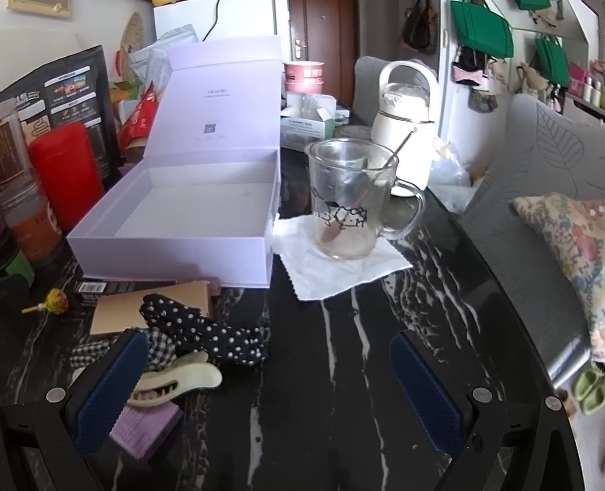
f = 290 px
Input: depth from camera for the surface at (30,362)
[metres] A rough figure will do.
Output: 0.18 metres
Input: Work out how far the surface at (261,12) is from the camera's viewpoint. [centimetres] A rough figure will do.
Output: 83 centimetres
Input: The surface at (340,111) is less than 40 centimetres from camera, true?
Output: No
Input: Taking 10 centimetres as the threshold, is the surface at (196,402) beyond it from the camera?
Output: Yes
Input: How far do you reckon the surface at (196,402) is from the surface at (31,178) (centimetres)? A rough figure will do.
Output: 35 centimetres
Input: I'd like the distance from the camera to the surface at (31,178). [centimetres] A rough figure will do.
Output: 25 centimetres
